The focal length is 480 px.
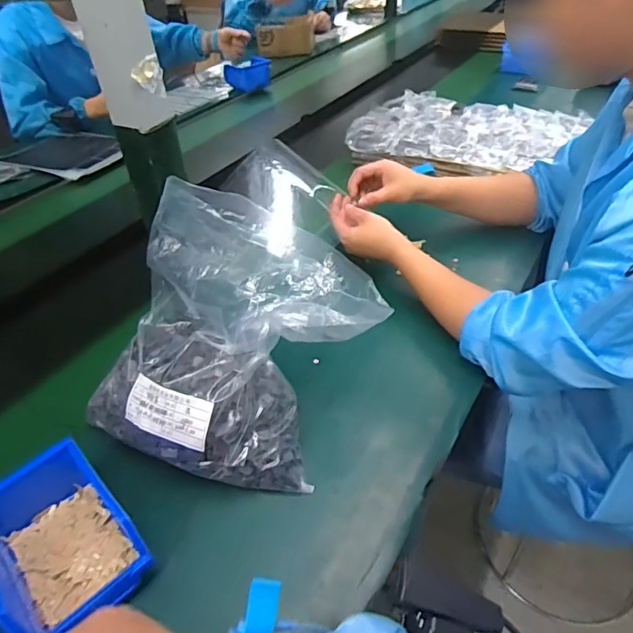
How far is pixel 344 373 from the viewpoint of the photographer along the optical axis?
61.7cm

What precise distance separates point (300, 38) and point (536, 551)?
1.797 metres

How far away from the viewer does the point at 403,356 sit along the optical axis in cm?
64.5

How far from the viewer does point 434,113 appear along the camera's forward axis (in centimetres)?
110.3

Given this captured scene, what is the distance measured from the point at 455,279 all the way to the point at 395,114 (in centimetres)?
62.1

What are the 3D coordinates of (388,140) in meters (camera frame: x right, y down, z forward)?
(0.153, -0.374, 1.018)

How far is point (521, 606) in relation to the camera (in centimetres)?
106.1

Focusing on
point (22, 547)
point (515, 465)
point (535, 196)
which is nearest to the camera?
point (22, 547)

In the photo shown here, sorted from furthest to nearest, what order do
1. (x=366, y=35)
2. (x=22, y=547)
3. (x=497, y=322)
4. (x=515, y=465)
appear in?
(x=366, y=35) → (x=515, y=465) → (x=497, y=322) → (x=22, y=547)

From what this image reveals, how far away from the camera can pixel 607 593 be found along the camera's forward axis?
1.036m

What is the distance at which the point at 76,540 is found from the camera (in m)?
0.449

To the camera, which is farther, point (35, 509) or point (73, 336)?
point (73, 336)

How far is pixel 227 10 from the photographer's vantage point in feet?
6.495

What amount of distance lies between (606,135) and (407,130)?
0.499 m

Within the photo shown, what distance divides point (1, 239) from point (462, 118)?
39.57 inches

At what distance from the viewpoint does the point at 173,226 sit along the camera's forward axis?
0.495m

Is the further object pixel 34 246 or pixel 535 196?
pixel 34 246

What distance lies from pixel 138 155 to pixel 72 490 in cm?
34.3

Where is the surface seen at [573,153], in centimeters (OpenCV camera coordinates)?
(39.2, -24.9, 73.1)

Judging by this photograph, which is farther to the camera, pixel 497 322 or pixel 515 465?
pixel 515 465

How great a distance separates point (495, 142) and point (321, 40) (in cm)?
134.9

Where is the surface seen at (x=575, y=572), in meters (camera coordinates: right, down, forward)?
(0.573, 0.566, 1.060)

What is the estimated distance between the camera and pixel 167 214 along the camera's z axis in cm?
48.0
